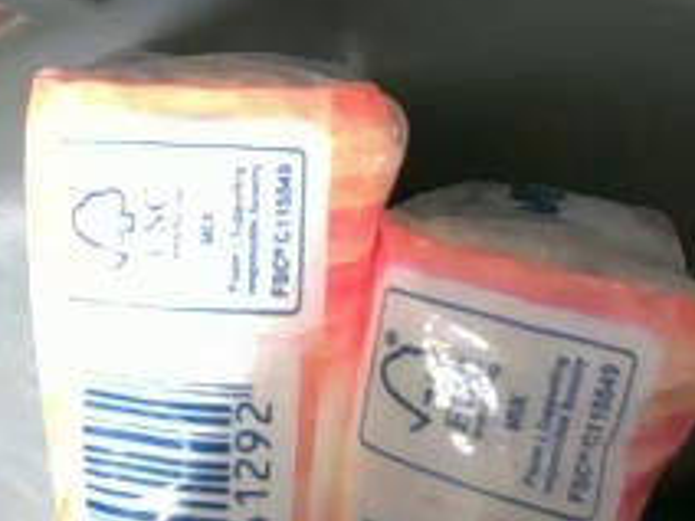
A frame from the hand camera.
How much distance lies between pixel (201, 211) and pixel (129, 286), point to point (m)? They're about 0.007 m apart.
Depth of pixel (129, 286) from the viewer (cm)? Around 6.5 cm.
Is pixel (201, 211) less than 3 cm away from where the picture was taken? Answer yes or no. No
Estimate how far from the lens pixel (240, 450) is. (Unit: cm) It's roughly 6.6 cm from the lens.
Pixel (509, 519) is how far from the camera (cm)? Somewhere near 6.3 cm.
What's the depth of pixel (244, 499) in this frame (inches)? Maybe 2.6 in.
